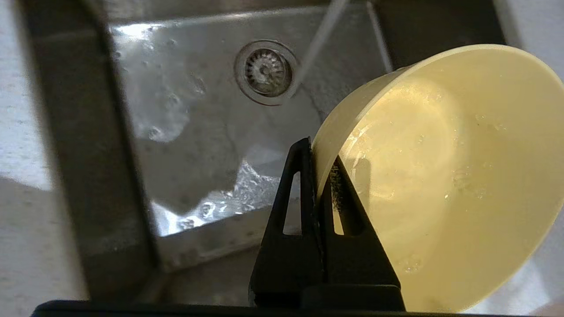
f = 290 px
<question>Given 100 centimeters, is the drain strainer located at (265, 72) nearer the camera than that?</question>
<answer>yes</answer>
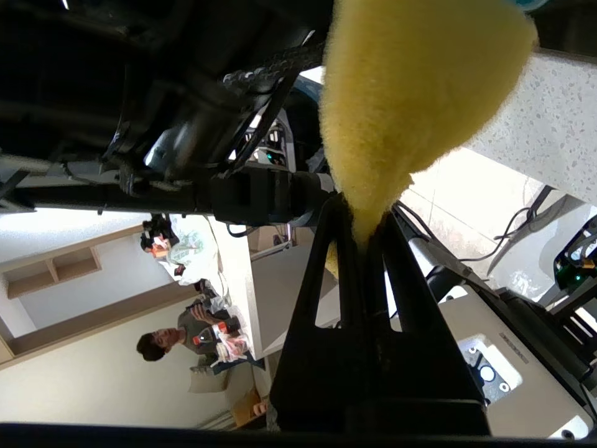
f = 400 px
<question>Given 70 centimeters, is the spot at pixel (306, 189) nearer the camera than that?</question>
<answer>yes</answer>
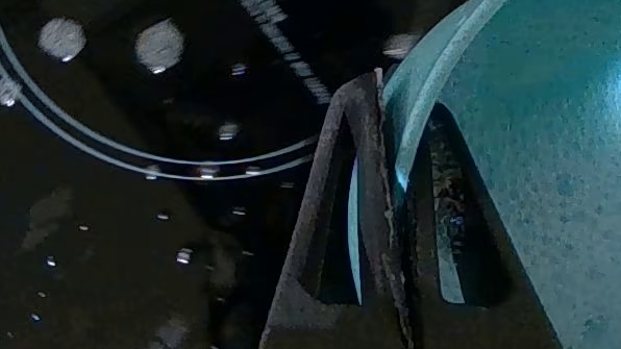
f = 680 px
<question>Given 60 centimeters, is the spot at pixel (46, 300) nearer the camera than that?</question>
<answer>yes</answer>
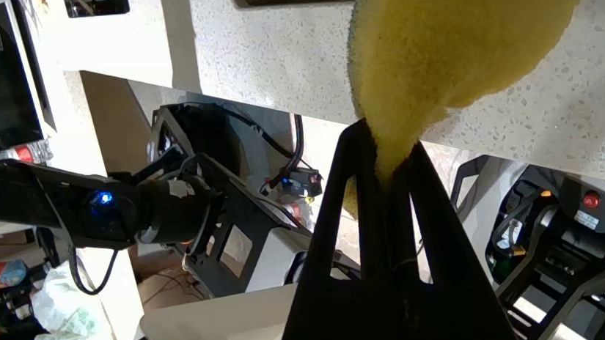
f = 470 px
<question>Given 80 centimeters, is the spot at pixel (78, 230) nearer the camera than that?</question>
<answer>yes</answer>
